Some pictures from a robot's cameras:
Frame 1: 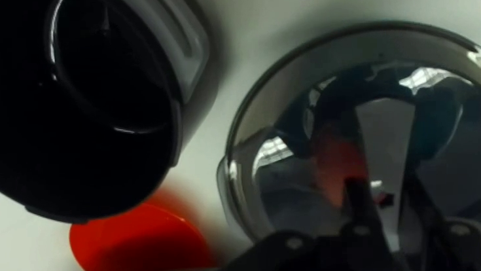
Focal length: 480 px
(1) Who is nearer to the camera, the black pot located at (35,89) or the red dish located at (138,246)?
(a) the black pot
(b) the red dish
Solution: (a)
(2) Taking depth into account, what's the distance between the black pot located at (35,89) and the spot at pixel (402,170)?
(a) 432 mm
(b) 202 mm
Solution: (b)
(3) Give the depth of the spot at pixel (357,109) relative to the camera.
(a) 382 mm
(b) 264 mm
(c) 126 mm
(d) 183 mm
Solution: (d)
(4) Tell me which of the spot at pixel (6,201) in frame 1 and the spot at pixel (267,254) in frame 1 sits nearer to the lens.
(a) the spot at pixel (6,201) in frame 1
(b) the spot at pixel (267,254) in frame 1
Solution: (b)
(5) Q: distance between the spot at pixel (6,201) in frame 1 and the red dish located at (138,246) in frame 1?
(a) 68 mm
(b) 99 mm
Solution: (b)
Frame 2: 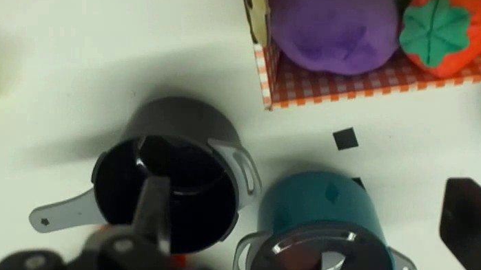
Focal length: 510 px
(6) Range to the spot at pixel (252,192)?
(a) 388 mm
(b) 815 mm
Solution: (a)
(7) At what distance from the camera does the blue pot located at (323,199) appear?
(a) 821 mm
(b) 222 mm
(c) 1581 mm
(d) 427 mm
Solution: (d)
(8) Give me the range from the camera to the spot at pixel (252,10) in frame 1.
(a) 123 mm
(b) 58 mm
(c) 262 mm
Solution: (c)
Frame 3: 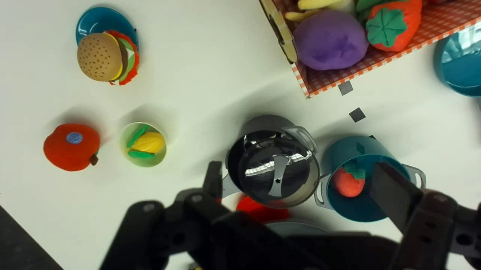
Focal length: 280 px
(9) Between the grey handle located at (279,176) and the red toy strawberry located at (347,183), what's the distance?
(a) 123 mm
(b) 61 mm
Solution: (a)
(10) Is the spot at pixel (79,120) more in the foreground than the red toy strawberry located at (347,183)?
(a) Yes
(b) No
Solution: (b)
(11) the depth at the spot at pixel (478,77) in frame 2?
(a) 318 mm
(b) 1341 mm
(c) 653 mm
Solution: (a)
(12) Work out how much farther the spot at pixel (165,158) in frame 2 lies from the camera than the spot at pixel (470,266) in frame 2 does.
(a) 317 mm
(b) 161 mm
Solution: (a)
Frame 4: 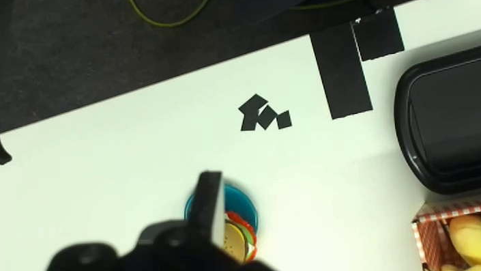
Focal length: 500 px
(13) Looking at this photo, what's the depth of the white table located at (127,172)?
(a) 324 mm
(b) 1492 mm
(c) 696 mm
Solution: (c)
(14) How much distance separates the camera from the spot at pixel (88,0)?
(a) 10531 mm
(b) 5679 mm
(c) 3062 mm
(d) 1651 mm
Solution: (d)
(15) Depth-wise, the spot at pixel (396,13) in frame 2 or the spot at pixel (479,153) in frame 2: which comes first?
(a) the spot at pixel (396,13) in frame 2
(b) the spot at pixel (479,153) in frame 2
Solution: (a)
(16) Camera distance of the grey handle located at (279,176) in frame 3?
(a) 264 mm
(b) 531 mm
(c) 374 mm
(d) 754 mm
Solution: (c)
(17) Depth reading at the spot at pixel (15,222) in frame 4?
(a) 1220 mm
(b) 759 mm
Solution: (b)
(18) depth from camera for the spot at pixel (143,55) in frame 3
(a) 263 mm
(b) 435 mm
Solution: (b)
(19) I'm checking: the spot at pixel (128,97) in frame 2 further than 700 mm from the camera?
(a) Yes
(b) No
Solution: (b)
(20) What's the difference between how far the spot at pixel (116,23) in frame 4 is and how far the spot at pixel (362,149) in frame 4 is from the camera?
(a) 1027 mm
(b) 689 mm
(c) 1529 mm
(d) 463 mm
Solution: (a)
